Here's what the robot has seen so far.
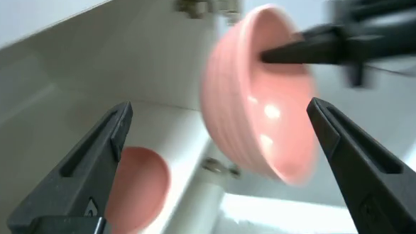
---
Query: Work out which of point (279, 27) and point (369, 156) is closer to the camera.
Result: point (369, 156)
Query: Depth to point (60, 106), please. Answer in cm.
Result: 62.0
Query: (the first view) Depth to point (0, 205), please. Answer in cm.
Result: 38.9
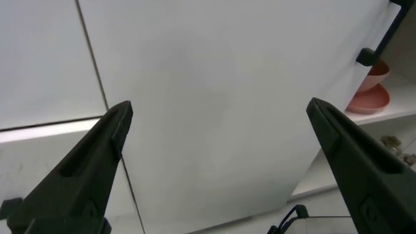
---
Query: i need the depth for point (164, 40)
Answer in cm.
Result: 22.3
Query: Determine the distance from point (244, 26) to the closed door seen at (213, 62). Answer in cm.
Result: 4.8
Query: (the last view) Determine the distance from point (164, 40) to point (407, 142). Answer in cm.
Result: 77.6
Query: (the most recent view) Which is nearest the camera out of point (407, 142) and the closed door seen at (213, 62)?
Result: closed door seen at (213, 62)
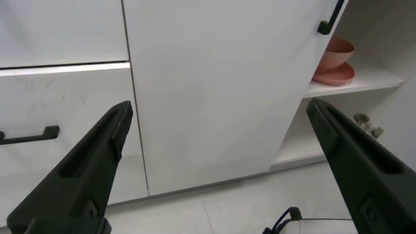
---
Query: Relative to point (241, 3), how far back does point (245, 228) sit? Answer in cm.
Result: 35.5
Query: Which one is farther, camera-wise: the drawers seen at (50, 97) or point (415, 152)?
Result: point (415, 152)
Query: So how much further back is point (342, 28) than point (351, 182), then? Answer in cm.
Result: 76.5
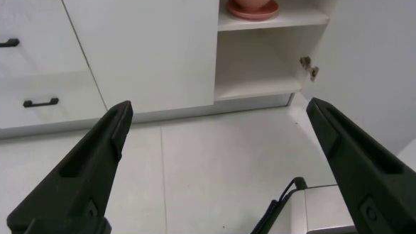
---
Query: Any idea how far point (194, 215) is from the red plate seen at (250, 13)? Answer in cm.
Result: 64.2
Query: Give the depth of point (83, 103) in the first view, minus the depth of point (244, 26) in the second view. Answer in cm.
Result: 37.7
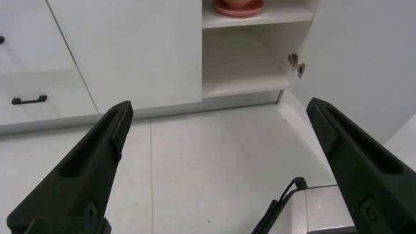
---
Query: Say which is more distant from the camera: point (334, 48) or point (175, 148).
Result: point (175, 148)
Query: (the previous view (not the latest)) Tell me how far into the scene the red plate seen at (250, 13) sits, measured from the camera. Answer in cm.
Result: 73.1
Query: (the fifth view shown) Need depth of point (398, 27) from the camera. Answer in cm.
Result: 54.7
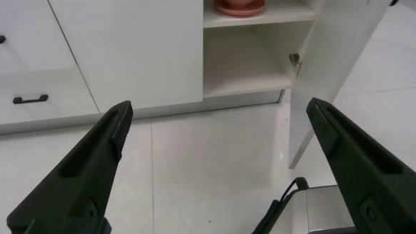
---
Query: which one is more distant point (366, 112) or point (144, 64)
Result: point (366, 112)
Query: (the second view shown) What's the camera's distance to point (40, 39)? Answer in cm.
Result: 19.5
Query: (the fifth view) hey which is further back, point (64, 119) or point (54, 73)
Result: point (64, 119)
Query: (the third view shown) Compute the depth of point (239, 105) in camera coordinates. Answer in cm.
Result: 50.2
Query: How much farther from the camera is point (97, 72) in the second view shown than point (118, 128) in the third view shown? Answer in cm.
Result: 11.6
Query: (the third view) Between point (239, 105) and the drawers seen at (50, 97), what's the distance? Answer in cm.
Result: 34.2
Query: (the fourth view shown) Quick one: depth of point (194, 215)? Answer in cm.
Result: 70.8
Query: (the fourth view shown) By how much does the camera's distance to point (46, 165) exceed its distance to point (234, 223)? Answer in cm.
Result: 11.8
